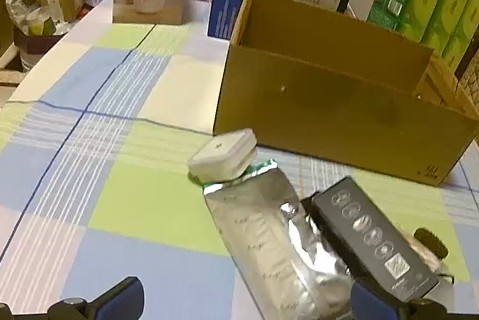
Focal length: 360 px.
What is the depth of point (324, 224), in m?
0.302
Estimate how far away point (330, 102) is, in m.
0.389
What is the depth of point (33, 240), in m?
0.293
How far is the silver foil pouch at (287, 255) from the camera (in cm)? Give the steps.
True span ~ 7.7 cm
Endpoints: (243, 279), (322, 238)
Span in pixels = sqrt((322 - 243)**2 + (279 - 238)**2) = 89 px
Distance from the camera = focal length * true span / span in pixels = 360 * 7.7 / 89 = 31.1 cm
